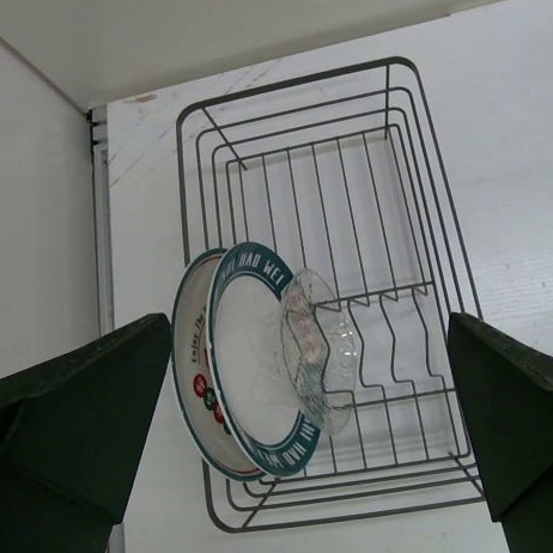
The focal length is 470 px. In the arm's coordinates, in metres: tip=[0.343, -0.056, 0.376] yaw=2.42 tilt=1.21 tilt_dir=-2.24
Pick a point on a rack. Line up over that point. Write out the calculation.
Rack: at (317, 166)
Going straight down, the gripper lands at: (369, 392)
Gap right in the image ≈ -0.051 m
Gap up in the image ≈ 0.262 m
Image right, in the arm's axes = (cos(yaw), sin(yaw)) = (cos(2.42), sin(2.42)) = (-0.751, 0.661)
Image up, in the arm's axes = (-sin(yaw), cos(yaw)) = (-0.661, -0.751)
Move = gap right × image right + gap up × image up = -0.051 × (-0.751, 0.661) + 0.262 × (-0.661, -0.751) = (-0.135, -0.230) m
Target = tip + move = (0.343, -0.056) + (-0.135, -0.230) = (0.208, -0.286) m
Distance to move = √((-0.135)² + (-0.230)²) = 0.267 m
Lined up already (within 0.02 m)? 0.267 ≥ 0.02, so no
